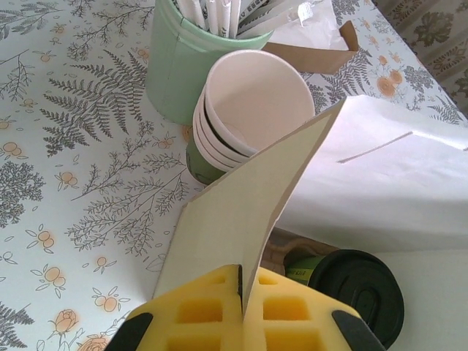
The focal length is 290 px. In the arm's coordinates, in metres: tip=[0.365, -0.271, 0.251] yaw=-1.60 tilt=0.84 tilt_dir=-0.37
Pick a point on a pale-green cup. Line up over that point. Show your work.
Pale-green cup: pixel (184, 53)
Spot straight below the gripper: (170, 275)
Gap right in the image ≈ -0.011 m (as if seen from straight overhead; perspective puts the point's pixel right of the landing spot)
Gap up in the image ≈ 0.175 m
Image right, in the arm's axes = (cos(yaw), sin(yaw)) = (cos(-1.60), sin(-1.60)) = (-0.029, -1.000)
Image up, in the arm's axes = (-sin(yaw), cos(yaw)) = (1.000, -0.029)
Move = gap right × image right + gap up × image up = -0.011 × (-0.029, -1.000) + 0.175 × (1.000, -0.029) = (0.175, 0.006) m
New position = tip + move = (0.365, -0.271) + (0.175, 0.006) = (0.540, -0.265) m
Distance to move = √(0.175² + 0.006²) = 0.175 m
Lined up before the move (within 0.02 m)? 0.175 ≥ 0.02, so no
